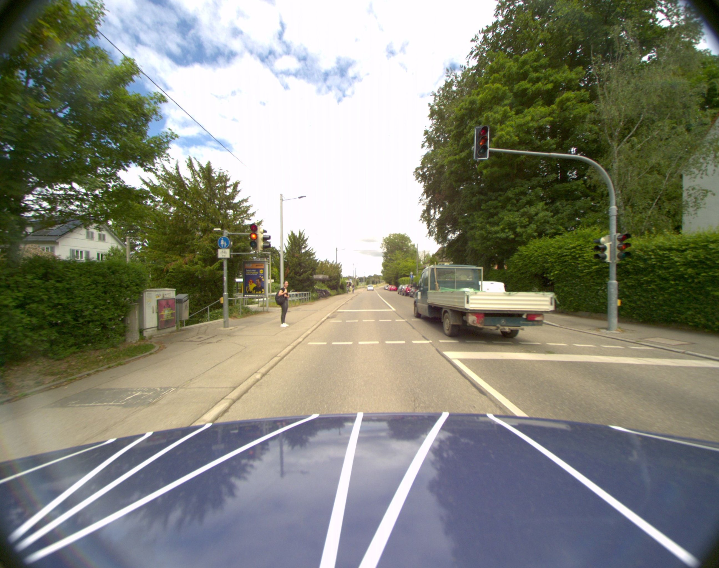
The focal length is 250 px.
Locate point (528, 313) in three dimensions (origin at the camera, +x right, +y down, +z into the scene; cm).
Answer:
(315, 50, 473)

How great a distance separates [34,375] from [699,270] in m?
15.8

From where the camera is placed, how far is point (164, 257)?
10931mm

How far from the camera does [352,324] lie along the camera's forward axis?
415 inches

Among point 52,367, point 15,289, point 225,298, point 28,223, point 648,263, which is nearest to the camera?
point 15,289

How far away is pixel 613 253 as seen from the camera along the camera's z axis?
8198 mm

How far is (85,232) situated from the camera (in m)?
5.95

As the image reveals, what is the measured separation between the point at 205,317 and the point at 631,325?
1720 cm

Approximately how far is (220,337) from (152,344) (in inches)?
66.2

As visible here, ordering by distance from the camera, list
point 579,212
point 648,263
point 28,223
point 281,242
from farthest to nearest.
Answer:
1. point 281,242
2. point 579,212
3. point 648,263
4. point 28,223

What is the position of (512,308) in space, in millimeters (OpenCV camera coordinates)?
(2834, 404, 4717)

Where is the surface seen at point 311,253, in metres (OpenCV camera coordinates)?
(-4.65, -3.09, 23.76)

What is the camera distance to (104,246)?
3605 centimetres

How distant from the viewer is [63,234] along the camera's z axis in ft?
17.3

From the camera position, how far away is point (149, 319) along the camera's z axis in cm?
715

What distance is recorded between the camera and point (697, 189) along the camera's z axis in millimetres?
12092

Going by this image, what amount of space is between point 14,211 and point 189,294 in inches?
291

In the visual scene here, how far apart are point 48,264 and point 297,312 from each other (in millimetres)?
10624

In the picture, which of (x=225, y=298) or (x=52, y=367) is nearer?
(x=52, y=367)

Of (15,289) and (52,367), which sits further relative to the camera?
(52,367)

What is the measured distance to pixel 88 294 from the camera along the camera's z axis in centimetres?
535

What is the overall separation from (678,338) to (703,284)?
161 cm

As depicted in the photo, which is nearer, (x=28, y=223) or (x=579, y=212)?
(x=28, y=223)
